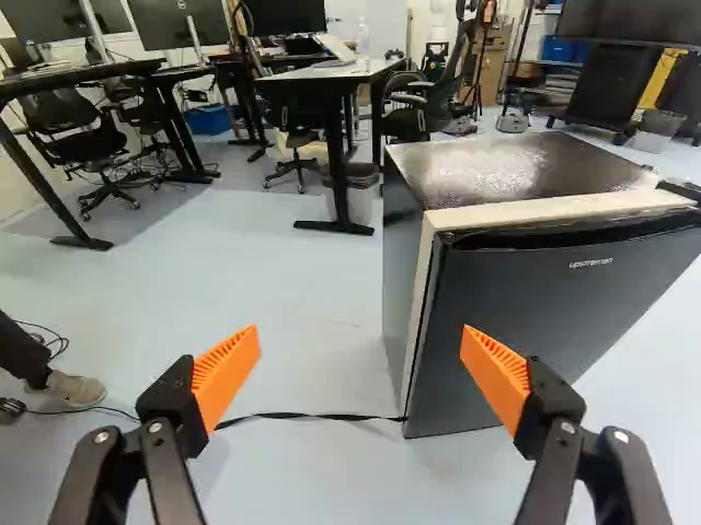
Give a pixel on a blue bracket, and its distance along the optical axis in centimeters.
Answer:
This image doesn't seem to have a blue bracket in it.
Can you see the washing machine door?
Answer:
nope
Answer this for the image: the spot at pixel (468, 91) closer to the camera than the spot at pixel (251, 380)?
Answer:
nope
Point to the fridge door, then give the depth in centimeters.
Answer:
(570, 317), 48 centimeters
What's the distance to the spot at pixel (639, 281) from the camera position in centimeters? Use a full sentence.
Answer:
In this image, the depth of the spot at pixel (639, 281) is roughly 43 centimeters.
